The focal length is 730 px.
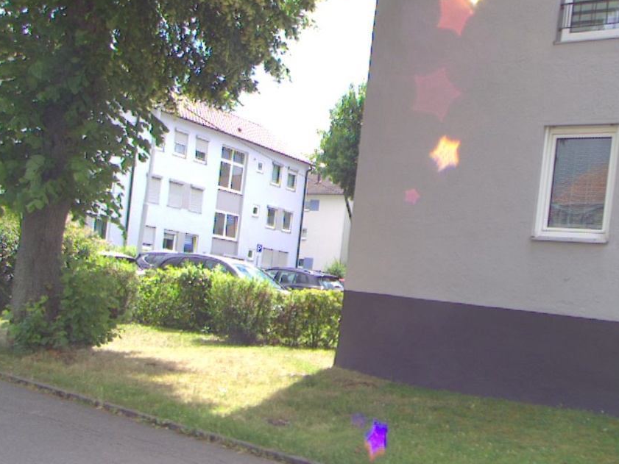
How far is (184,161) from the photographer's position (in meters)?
41.0

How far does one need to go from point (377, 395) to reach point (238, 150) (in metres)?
36.3

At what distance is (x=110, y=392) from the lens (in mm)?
7533

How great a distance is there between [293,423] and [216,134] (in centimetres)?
3624

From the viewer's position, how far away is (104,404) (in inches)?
277

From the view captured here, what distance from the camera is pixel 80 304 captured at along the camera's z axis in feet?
31.3

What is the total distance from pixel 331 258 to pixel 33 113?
187 feet

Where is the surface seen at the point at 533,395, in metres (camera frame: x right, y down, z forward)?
(2.83, 1.98, 8.78)

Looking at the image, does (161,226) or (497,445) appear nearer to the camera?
(497,445)

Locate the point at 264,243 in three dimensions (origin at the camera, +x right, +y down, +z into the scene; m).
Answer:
(-2.71, 0.70, 46.08)

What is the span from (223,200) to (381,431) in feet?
122

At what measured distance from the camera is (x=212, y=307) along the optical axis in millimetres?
15201

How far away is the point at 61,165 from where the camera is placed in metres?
9.83

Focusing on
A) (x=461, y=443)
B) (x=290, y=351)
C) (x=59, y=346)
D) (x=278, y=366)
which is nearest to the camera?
(x=461, y=443)

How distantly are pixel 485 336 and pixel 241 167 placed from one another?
3612 cm

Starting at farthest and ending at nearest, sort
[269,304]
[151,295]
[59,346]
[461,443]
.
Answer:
1. [151,295]
2. [269,304]
3. [59,346]
4. [461,443]

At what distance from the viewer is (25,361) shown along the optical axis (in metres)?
8.69

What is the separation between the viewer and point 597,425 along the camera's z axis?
7436mm

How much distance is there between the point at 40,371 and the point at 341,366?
166 inches

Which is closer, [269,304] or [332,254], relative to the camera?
[269,304]

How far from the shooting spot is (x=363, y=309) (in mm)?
10627

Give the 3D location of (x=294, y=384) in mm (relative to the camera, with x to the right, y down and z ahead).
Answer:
(-192, 1851, 9029)

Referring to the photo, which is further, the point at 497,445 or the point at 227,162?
the point at 227,162
